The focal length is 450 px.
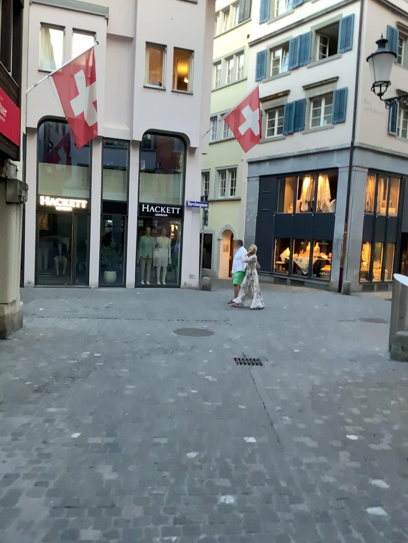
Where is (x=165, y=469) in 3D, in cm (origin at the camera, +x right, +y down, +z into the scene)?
(-24, 130, 289)

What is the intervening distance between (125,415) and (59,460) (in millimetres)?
935

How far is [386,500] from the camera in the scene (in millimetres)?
2664

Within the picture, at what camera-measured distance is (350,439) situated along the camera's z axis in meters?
3.59

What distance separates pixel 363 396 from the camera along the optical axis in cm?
470

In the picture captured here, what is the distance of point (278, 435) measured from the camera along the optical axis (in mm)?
3611

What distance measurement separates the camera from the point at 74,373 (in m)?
4.99

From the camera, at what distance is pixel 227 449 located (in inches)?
128

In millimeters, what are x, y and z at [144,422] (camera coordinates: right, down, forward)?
(-481, 1286, 3699)

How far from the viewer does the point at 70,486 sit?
261cm

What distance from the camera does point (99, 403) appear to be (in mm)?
4090

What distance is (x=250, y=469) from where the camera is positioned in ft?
9.77

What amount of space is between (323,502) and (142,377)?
8.95 ft

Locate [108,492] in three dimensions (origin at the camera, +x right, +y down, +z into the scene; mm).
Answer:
(-540, 1293, 2570)
